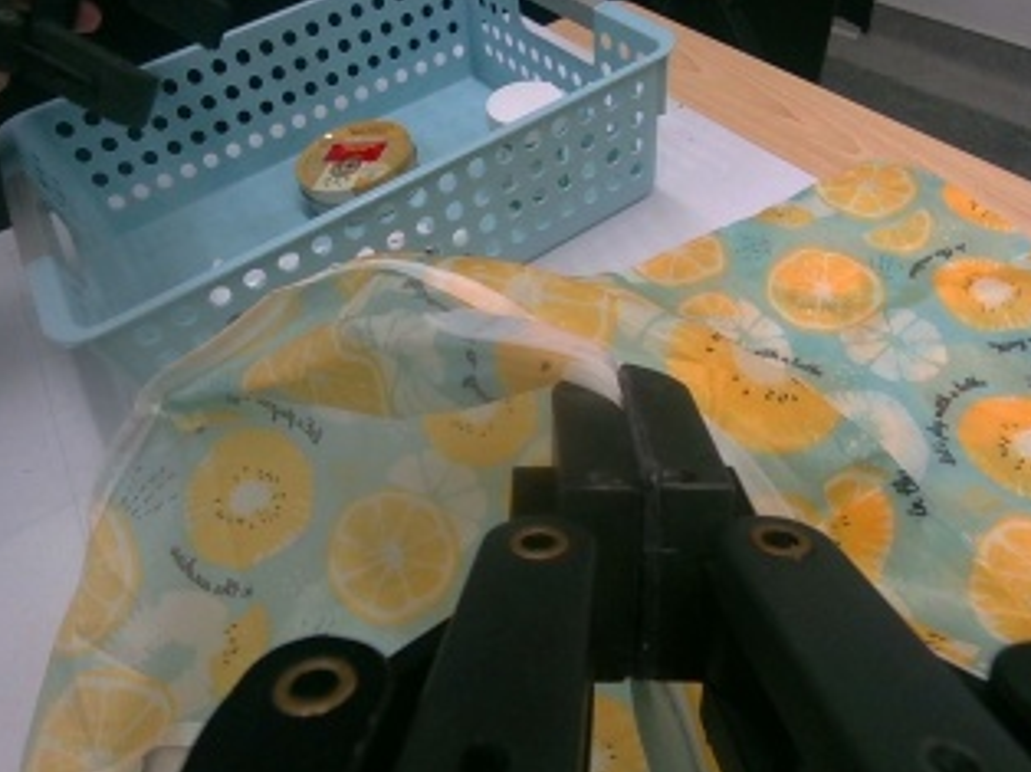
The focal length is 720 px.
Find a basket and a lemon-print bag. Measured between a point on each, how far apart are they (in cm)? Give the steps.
Basket: at (165, 225), depth ~ 43.1 cm
Lemon-print bag: at (963, 408), depth ~ 27.8 cm
Difference across the image ~ 40.9 cm
Depth difference = 43.1 - 27.8 = 15.3 cm
Total distance = sqrt(difference across the image**2 + depth difference**2) = sqrt(40.9**2 + 15.3**2) = 43.7 cm
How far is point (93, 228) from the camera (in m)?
0.401
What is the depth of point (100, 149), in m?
0.400
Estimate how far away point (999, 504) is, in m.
0.251
